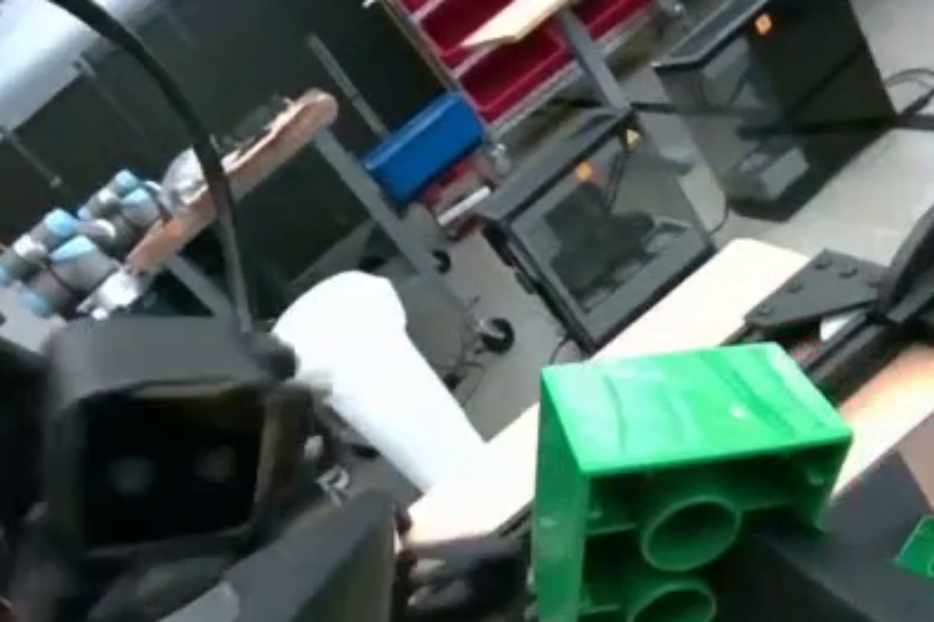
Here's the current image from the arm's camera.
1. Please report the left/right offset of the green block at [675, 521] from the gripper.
right by 0.012 m
